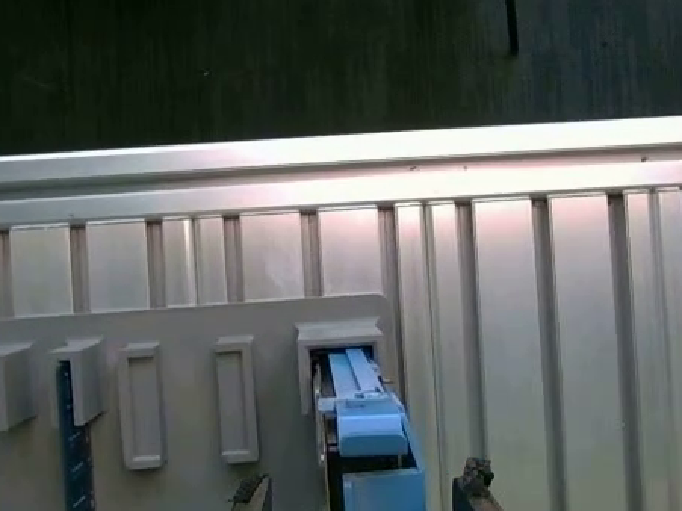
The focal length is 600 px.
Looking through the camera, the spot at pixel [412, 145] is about 306 millimetres away.
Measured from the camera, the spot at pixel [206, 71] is 1094 millimetres away.
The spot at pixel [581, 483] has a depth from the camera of 312 millimetres.
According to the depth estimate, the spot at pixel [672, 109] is 1146 millimetres from the camera.
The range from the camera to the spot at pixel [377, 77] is 1109 millimetres.
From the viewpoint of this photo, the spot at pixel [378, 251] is 308 millimetres away.
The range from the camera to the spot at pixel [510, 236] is 311 millimetres.
